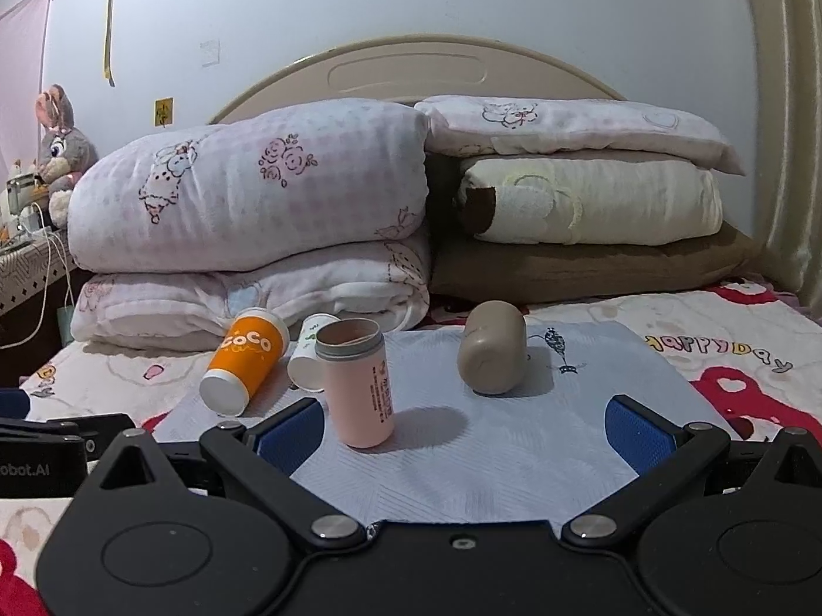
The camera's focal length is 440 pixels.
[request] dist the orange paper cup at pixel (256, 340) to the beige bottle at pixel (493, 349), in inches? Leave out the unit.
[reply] 10.9
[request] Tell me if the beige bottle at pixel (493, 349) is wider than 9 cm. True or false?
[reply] False.
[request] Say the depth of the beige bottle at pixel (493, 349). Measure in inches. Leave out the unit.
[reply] 17.5
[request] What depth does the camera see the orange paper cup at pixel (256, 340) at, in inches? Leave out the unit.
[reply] 18.7
